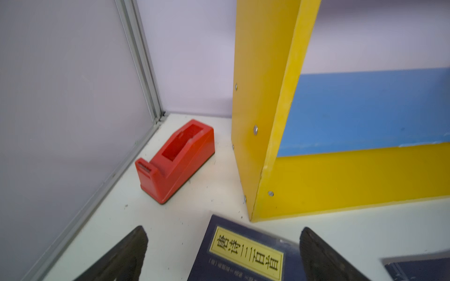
Operator: Hey, could you tell me where the dark navy book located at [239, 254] sits relative to the gripper camera? Give me x, y, z in centimetres, with the axes defined as x right, y down, z forward.
Robot: (2.3, 14.1, 21.4)
Operator: Hey, could you tell me where the red tape dispenser sits relative to the gripper camera? Give me x, y, z in centimetres, with the axes defined as x right, y down, z forward.
Robot: (-6.2, 0.9, 28.5)
